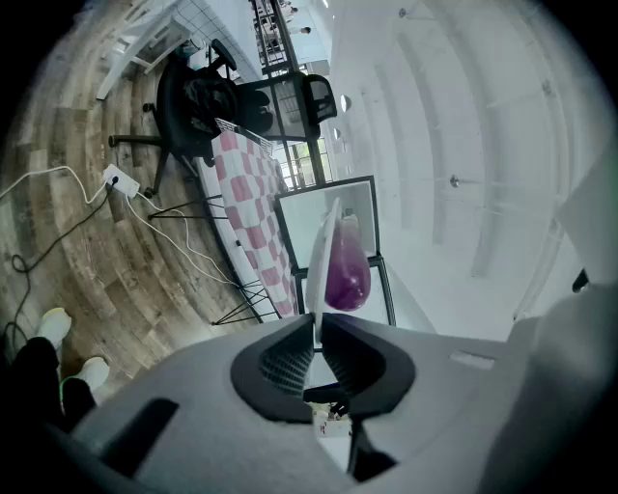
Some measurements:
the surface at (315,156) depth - 97 centimetres
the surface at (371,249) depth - 78 centimetres
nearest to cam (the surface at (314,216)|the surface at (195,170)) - the surface at (314,216)
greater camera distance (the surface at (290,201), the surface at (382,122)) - the surface at (382,122)
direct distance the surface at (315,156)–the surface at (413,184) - 371 centimetres
